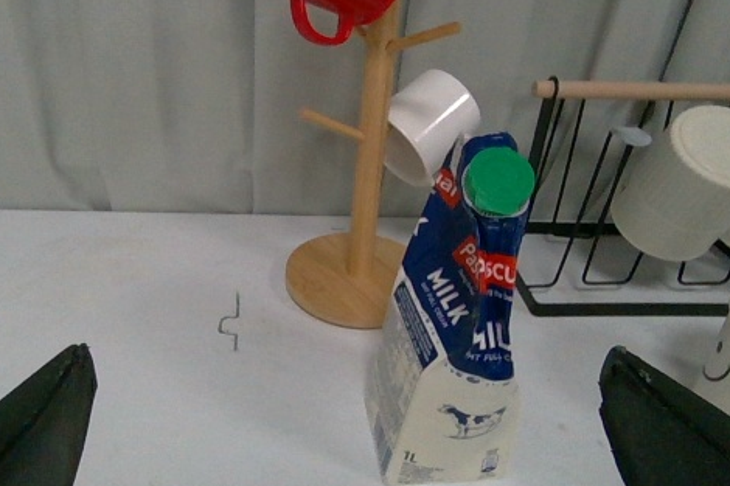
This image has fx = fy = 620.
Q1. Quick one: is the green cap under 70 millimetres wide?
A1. Yes.

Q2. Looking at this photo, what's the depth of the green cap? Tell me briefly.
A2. The camera is 281 millimetres from the green cap.

